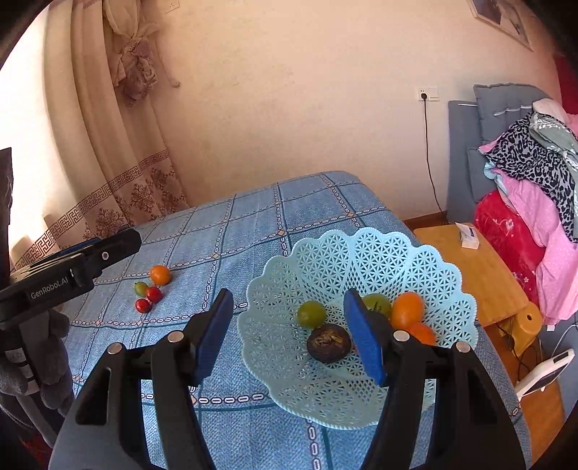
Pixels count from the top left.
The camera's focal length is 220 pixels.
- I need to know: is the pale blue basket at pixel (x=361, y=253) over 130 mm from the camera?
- yes
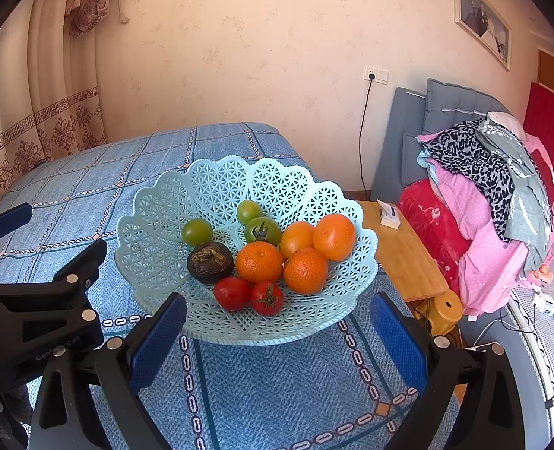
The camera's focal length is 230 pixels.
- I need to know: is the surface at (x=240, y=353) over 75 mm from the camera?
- yes
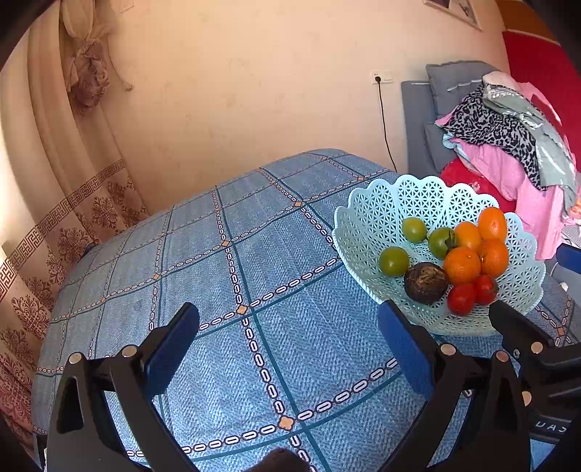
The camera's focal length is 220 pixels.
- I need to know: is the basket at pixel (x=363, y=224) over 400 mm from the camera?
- no
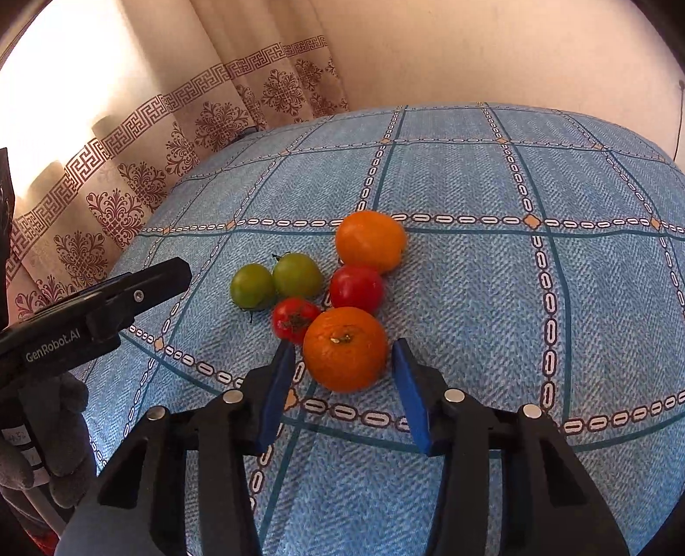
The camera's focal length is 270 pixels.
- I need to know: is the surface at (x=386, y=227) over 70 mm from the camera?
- yes
